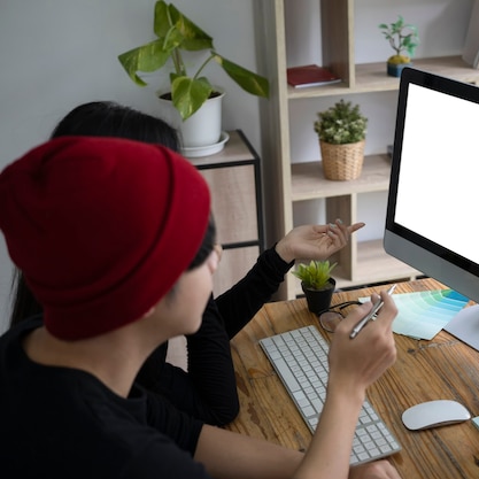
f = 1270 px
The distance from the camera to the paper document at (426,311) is 8.3 feet.
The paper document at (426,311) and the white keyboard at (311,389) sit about 1.2 feet from each other.
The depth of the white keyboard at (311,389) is 7.4 feet.
